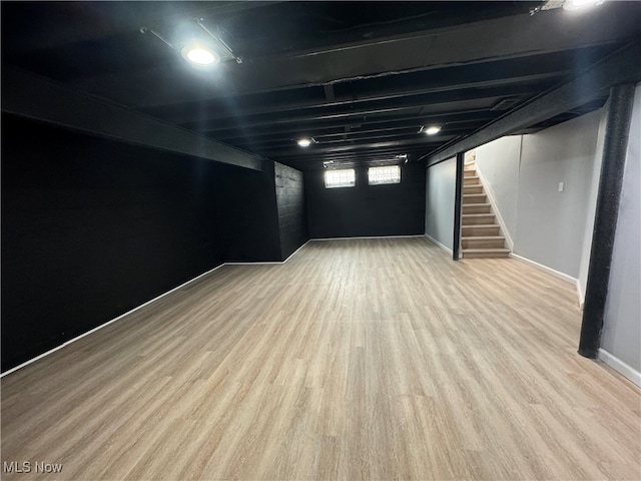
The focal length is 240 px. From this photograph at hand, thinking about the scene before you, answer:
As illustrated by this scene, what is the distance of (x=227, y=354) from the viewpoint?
2162 mm

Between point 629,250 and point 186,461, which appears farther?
point 629,250

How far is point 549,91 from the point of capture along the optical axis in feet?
7.06

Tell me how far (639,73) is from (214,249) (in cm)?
572

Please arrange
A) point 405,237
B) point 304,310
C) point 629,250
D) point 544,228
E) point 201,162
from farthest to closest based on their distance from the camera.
point 405,237 > point 201,162 > point 544,228 > point 304,310 > point 629,250

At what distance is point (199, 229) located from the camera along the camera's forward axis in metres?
4.70

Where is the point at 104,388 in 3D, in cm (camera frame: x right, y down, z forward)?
(-162, 111, 182)

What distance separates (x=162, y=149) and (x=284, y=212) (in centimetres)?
334

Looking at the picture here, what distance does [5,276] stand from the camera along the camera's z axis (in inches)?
79.5

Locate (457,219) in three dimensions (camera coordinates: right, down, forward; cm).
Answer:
(265, -40, 471)

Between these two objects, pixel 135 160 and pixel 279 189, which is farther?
pixel 279 189

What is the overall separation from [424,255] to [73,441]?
5.43 metres

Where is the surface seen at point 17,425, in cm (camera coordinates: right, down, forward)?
(-190, 116, 153)

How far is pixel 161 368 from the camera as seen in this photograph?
2.01m

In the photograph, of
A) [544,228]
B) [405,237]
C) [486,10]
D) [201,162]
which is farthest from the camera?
[405,237]

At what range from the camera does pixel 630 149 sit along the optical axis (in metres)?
1.61

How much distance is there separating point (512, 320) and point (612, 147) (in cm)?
167

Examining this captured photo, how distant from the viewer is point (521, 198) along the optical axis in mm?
4324

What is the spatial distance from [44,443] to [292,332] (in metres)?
1.71

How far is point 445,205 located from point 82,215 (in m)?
6.13

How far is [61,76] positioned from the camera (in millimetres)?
1585

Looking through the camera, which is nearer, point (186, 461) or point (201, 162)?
point (186, 461)

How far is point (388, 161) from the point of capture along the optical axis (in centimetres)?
684
